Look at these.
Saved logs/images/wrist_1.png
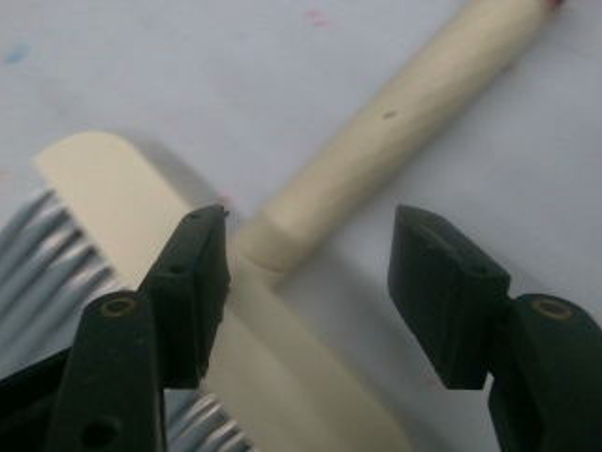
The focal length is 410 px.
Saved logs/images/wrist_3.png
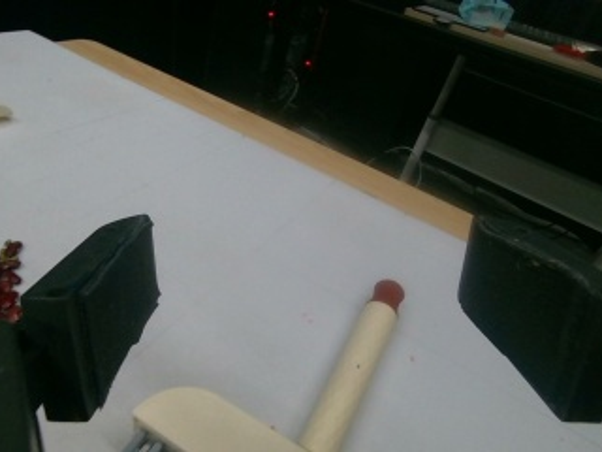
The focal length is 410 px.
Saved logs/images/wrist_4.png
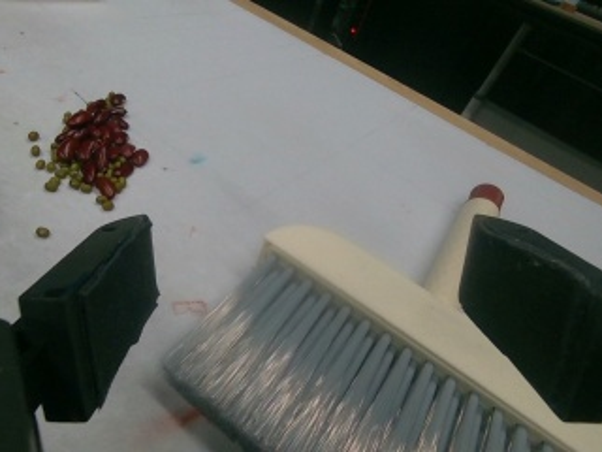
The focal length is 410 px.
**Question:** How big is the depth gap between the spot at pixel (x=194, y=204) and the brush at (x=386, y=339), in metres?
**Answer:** 0.055 m

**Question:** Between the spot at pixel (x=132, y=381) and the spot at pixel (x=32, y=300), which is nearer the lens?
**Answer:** the spot at pixel (x=32, y=300)

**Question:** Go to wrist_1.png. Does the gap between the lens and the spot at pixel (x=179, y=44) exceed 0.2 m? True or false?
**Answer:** false

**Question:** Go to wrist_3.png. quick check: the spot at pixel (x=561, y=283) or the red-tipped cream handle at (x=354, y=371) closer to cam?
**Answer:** the spot at pixel (x=561, y=283)

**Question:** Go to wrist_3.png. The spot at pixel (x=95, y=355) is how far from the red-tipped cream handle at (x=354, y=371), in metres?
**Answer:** 0.197 m

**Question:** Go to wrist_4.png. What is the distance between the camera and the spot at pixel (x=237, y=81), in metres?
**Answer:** 0.338 m

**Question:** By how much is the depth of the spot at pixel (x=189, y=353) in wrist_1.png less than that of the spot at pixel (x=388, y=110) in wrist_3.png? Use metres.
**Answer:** 1.649 m

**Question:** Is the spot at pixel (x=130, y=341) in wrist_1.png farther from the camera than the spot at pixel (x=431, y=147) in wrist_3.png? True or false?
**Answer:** false

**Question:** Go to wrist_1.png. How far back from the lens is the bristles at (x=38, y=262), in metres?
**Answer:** 0.145 m

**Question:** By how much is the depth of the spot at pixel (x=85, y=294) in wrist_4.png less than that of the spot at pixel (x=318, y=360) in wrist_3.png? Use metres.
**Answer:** 0.192 m

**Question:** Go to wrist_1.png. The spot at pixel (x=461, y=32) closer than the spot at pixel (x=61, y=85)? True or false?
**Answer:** true

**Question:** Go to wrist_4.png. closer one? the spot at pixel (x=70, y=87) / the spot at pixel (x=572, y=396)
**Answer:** the spot at pixel (x=572, y=396)

